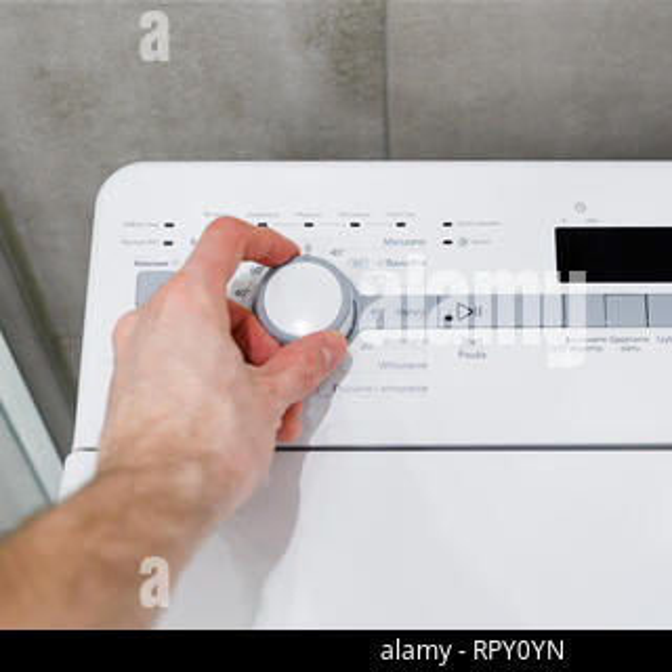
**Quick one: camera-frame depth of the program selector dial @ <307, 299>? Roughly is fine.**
About 26 in.

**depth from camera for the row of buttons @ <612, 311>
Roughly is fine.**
About 27 in.

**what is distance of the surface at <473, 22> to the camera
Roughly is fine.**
About 29 in.

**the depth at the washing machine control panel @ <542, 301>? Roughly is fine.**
About 27 in.

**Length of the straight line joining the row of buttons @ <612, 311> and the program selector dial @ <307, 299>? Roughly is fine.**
About 6 in.

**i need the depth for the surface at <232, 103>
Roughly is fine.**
About 31 in.

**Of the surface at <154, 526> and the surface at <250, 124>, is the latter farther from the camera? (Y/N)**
Y.

